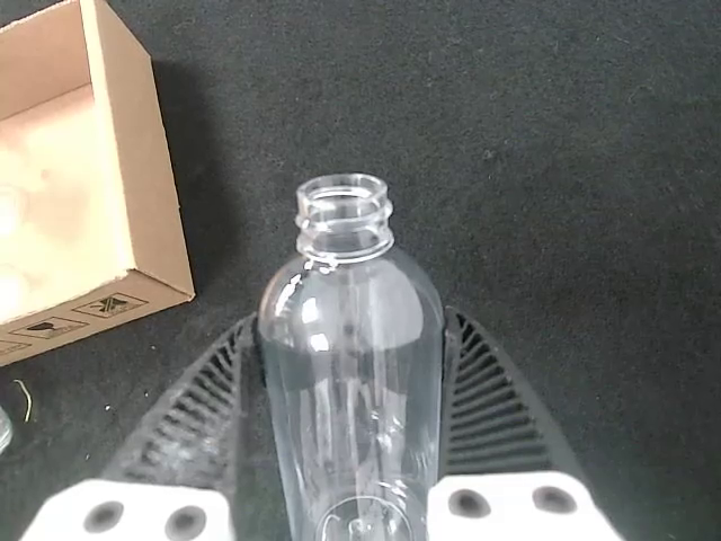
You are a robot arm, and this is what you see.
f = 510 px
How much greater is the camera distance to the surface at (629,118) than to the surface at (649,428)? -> 3.5 cm
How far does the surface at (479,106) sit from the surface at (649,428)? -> 15.7 cm
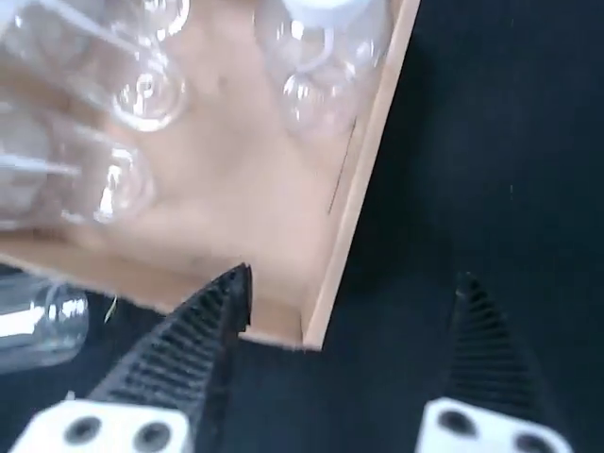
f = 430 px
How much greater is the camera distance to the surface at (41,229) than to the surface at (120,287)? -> 3.9 cm
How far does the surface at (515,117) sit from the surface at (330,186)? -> 9.3 cm
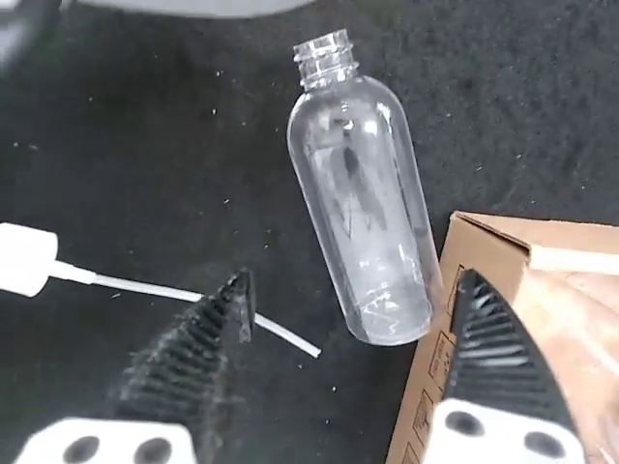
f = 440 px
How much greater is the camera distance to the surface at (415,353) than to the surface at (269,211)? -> 3.7 cm
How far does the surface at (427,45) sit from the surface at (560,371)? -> 18.8 cm
